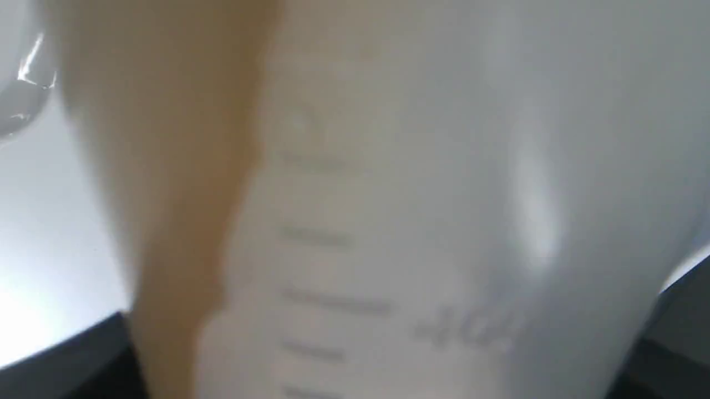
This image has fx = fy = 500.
pixel column 13, row 85 z-depth - 254 mm
depth order pixel column 4, row 143 vs pixel column 37, row 303 - farther - pixel column 37, row 303
estimated depth of pixel column 38, row 133 - 286 mm
Euclidean pixel column 9, row 348–pixel column 40, row 223 - 111 mm
pixel column 9, row 348 depth value - 363 mm
farther from viewpoint pixel column 64, row 313 vs pixel column 40, row 223 - pixel column 64, row 313
pixel column 13, row 85 to pixel column 64, row 313 dist - 227 mm
